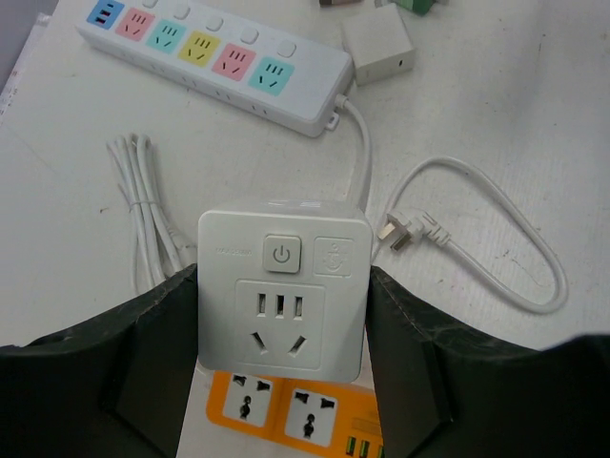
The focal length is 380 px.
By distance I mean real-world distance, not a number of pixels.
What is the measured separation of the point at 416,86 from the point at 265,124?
14.9cm

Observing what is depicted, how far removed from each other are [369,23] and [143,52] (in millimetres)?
226

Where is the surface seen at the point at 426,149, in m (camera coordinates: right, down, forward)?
(0.116, -0.075, 0.336)

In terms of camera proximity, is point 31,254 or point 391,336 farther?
point 31,254

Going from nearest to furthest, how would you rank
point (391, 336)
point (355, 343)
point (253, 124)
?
1. point (391, 336)
2. point (355, 343)
3. point (253, 124)

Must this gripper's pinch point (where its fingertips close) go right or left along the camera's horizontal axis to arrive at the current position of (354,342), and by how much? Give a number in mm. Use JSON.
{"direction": "right", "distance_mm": 24}

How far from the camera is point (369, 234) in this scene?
123 millimetres

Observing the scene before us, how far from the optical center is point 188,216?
360 mm

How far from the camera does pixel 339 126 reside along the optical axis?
0.35 metres

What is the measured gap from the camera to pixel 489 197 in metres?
0.32

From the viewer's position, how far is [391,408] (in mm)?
102

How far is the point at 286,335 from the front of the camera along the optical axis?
12.8cm

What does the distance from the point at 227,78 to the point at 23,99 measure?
264mm

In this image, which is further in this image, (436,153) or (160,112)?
(160,112)

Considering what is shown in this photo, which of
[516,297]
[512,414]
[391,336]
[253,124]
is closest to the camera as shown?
[512,414]

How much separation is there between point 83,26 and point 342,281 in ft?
1.44

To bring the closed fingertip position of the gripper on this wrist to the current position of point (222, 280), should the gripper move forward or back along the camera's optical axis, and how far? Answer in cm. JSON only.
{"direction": "back", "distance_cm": 2.1}

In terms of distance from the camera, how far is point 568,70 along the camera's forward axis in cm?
33.0

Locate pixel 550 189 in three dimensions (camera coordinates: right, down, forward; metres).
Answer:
(0.211, -0.036, 0.310)

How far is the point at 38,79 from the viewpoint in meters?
0.43

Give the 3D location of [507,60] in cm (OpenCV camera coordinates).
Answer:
(19.4, -15.9, 34.2)

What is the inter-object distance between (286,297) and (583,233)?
291mm

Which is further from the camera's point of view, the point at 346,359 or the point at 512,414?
the point at 346,359

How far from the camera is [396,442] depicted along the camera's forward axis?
98mm

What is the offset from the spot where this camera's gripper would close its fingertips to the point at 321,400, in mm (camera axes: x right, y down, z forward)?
(23, 106, 124)

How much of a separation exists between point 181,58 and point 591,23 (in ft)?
1.25

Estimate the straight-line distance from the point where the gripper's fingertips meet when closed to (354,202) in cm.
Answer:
19.7
